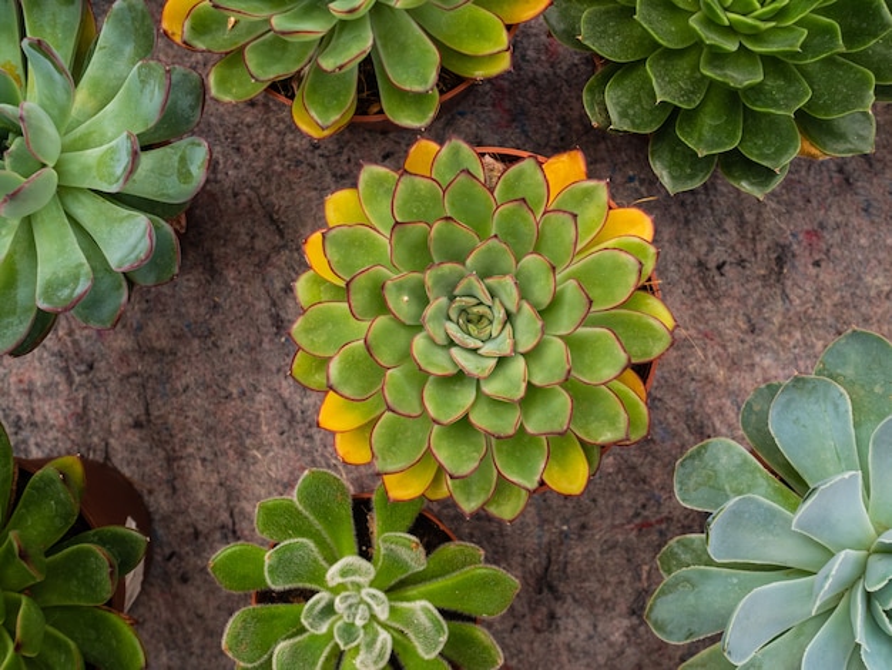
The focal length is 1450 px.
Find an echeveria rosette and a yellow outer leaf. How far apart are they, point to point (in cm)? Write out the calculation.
Echeveria rosette: pixel (480, 325), depth ≈ 46.0 cm
Yellow outer leaf: pixel (348, 412), depth ≈ 47.3 cm
Offset in the image plane ≈ 5.2 cm
Depth offset = 47.3 - 46.0 = 1.3 cm
Straight-line distance = √(offset in the image plane² + depth offset²) = √(5.2² + 1.3²) = 5.4 cm
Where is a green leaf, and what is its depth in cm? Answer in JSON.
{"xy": [703, 600], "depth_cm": 47.6}
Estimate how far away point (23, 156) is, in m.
0.480
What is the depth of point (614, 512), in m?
0.577
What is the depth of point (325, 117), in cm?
49.6
